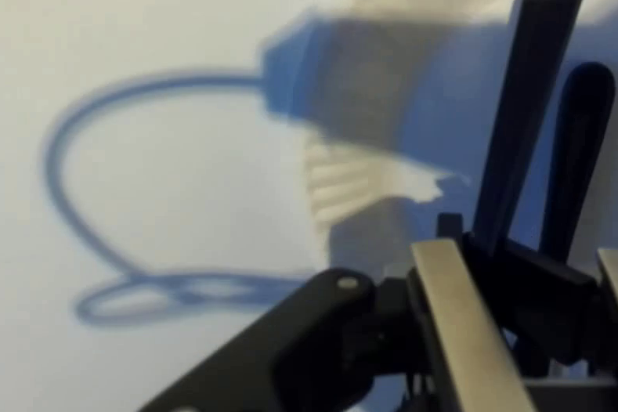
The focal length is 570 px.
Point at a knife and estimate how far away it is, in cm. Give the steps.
Location: (583, 130)
Opposite edges: (552, 156), (595, 166)
Size in the image = √((595 - 552)² + (166 - 156)²) = 44 px
True size ≈ 1.6 cm
Depth = focal length × true size / size in the image = 570 × 1.6 / 44 = 20.7 cm
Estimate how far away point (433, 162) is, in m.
0.226
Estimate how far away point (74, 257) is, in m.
0.246
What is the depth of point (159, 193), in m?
0.234
